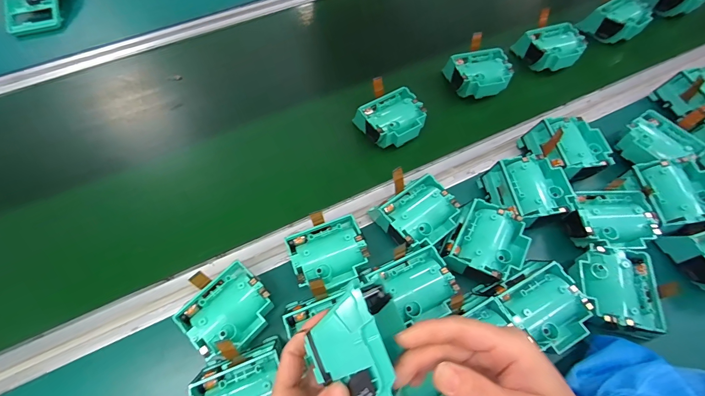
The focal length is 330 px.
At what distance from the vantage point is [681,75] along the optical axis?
442 mm

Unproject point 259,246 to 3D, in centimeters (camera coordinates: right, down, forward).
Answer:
(-10.2, 5.3, 36.8)

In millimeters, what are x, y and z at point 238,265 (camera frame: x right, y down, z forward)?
(-110, 65, 323)

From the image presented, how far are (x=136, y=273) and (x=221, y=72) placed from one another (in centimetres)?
44.3

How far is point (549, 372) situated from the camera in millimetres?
187

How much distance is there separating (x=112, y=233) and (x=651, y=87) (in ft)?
3.098

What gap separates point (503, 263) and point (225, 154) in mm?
647

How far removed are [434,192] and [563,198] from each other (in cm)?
13.5

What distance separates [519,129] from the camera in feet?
1.459

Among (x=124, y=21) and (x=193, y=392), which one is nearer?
(x=193, y=392)

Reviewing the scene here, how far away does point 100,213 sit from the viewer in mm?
637

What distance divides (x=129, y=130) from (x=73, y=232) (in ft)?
0.710

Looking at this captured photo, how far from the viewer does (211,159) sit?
30.06 inches

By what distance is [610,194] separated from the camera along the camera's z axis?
35.6 centimetres

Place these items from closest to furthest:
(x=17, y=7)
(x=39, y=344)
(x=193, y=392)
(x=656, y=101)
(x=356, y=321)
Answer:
(x=356, y=321) < (x=193, y=392) < (x=39, y=344) < (x=656, y=101) < (x=17, y=7)

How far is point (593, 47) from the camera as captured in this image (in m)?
0.551

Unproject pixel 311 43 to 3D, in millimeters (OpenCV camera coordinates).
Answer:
(-81, -309, 668)

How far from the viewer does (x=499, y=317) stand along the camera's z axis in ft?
0.980

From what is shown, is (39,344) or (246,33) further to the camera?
(246,33)

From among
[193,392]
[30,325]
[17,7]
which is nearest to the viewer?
[193,392]

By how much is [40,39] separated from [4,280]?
1.366 ft

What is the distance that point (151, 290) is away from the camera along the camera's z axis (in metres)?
0.356

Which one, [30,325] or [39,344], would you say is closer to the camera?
[39,344]
